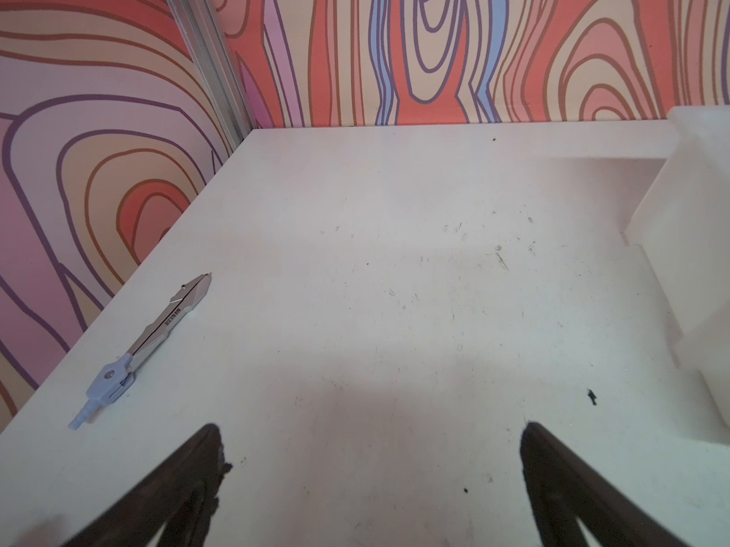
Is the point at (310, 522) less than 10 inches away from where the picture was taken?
Yes

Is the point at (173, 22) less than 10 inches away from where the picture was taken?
No

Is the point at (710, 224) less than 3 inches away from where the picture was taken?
No

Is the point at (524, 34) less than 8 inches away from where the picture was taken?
No

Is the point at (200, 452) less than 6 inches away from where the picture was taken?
Yes

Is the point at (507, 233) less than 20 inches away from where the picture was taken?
Yes

